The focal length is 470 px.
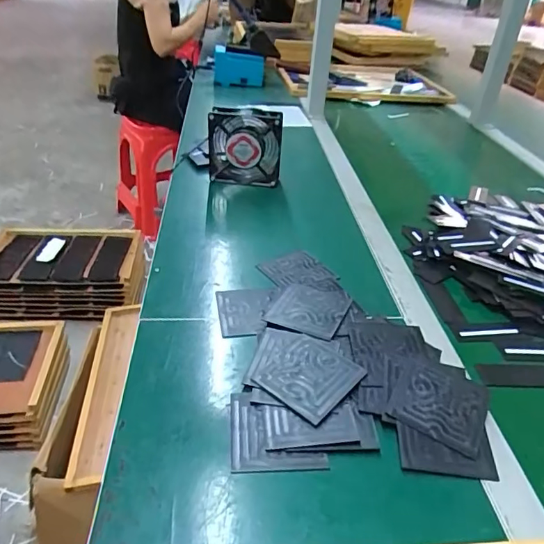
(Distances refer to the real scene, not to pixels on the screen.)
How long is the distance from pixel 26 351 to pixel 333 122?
3.501ft

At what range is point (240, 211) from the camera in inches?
31.05

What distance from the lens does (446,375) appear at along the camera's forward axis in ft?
1.481

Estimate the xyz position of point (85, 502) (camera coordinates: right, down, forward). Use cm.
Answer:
(-33.6, 41.4, 83.9)

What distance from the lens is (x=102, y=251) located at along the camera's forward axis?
5.174 feet

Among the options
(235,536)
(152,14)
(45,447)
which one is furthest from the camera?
(152,14)

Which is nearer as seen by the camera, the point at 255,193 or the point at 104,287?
the point at 255,193

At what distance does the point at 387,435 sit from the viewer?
403 mm

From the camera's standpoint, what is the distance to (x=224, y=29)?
219.9 centimetres

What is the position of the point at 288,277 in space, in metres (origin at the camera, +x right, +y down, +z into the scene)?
(0.021, 0.007, 0.588)

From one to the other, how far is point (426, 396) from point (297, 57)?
4.478 ft

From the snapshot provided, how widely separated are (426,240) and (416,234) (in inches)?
0.71

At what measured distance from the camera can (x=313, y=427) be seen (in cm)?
40.1

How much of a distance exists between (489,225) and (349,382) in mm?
442

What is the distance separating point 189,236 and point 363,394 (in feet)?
1.126

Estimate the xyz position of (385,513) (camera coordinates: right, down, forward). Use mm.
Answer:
(85, 183, 353)

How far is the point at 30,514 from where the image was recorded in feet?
3.400

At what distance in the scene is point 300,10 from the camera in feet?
6.901

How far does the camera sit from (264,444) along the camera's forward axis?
0.391m

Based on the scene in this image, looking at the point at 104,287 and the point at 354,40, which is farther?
the point at 354,40

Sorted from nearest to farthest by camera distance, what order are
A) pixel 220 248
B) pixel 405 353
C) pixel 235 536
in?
1. pixel 235 536
2. pixel 405 353
3. pixel 220 248

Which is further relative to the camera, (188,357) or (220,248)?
(220,248)

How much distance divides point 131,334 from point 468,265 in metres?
0.815
